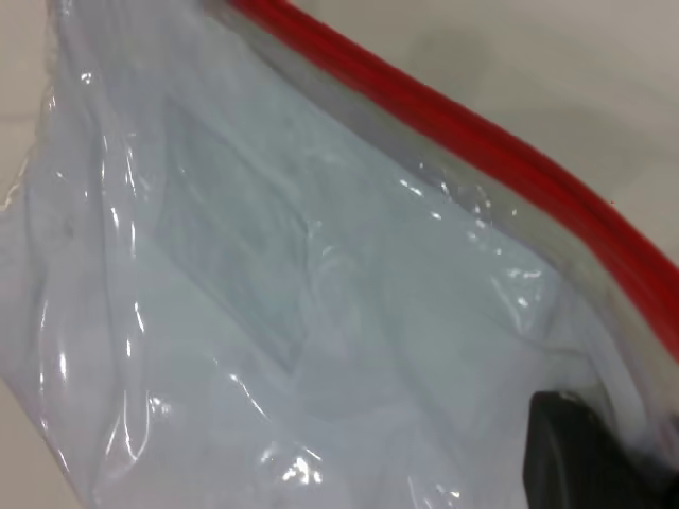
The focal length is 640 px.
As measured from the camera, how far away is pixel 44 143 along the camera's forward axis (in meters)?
0.349

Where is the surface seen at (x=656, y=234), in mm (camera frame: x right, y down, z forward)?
(104, -8, 211)

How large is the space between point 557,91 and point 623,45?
0.088 feet

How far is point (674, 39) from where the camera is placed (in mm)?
224

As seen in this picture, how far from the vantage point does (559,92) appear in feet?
0.774

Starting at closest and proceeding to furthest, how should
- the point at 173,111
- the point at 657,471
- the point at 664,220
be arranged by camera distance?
the point at 657,471, the point at 664,220, the point at 173,111

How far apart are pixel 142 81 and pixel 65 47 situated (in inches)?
2.28

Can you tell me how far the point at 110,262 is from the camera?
31.7 centimetres

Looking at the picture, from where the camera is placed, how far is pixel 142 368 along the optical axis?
0.972 ft

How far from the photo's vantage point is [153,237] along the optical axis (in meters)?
0.316

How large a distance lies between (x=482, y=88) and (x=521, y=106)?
0.017 meters

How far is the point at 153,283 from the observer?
0.308 metres

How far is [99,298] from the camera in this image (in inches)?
12.39

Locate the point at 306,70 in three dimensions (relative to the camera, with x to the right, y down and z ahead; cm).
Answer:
(-1.3, -8.8, 29.9)

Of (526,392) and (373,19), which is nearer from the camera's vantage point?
(526,392)

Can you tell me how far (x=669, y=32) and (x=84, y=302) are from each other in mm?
274

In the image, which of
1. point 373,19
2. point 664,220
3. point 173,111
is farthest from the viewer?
point 173,111

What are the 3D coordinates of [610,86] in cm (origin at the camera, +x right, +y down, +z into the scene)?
(9.7, -6.1, 22.9)

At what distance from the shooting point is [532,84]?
0.790 feet

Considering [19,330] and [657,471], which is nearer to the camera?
[657,471]

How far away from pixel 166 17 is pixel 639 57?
229mm

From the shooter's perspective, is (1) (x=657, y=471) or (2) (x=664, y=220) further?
(2) (x=664, y=220)
